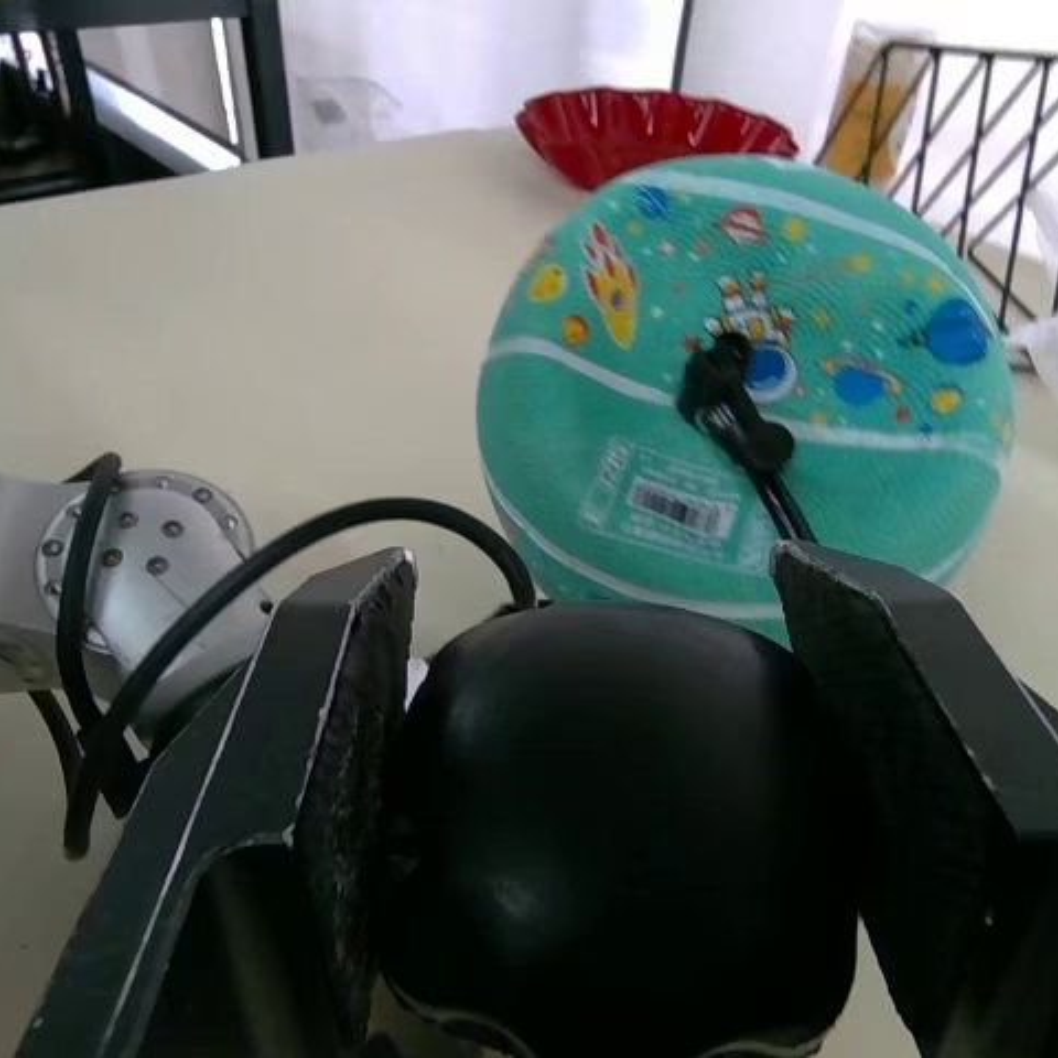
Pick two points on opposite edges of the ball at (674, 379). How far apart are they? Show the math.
True size ~ 14.8 cm
Edge pixels: (489, 348), (1011, 438)
Size in pixels = sqrt((1011 - 489)**2 + (438 - 348)**2) = 530 px
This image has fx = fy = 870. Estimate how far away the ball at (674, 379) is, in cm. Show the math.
Distance = focal length * true size / size in pixels = 870 * 14.8 / 530 = 24.3 cm
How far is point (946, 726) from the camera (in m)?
0.06
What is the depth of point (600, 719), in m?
0.07
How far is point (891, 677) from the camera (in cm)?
7.1
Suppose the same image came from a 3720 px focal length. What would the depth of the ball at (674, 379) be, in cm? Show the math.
Distance = focal length * true size / size in pixels = 3720 * 14.8 / 530 = 103.9 cm
